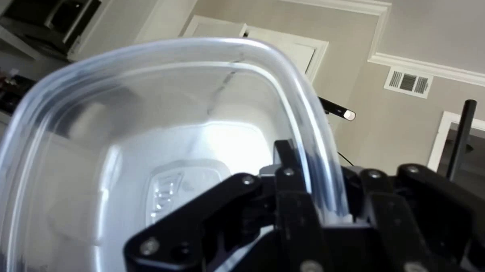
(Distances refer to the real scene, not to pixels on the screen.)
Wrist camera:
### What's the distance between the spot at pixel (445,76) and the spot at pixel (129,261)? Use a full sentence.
The spot at pixel (445,76) and the spot at pixel (129,261) sit about 1.46m from each other.

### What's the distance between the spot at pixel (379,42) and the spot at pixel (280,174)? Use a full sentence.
The spot at pixel (379,42) and the spot at pixel (280,174) sit about 1.38m from each other.

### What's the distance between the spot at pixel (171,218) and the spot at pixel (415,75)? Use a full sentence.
The spot at pixel (171,218) and the spot at pixel (415,75) sit about 1.41m from each other.

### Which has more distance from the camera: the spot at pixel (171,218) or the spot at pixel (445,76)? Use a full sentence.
Between the spot at pixel (445,76) and the spot at pixel (171,218), the greater distance from the camera belongs to the spot at pixel (445,76).

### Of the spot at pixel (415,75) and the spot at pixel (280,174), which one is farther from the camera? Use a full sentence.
Measured from the camera, the farther of the spot at pixel (280,174) and the spot at pixel (415,75) is the spot at pixel (415,75).

